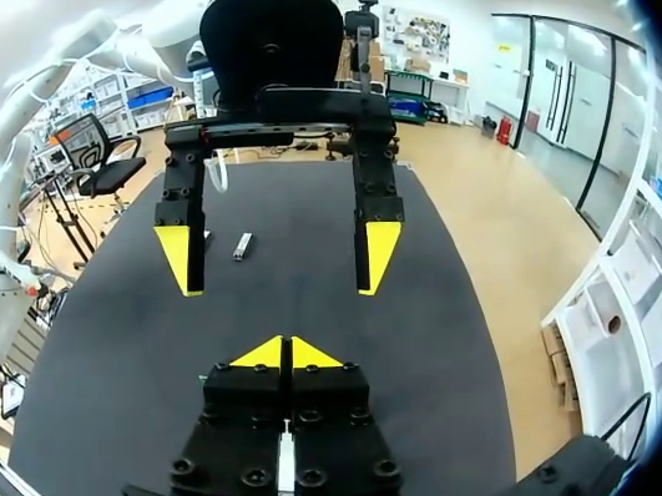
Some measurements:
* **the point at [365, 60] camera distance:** 1611 millimeters
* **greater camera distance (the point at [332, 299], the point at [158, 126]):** The point at [158, 126]
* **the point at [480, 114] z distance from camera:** 3413 millimeters
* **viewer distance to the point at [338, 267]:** 379 millimeters
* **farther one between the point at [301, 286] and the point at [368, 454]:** The point at [301, 286]
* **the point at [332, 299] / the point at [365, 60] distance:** 1973 millimeters
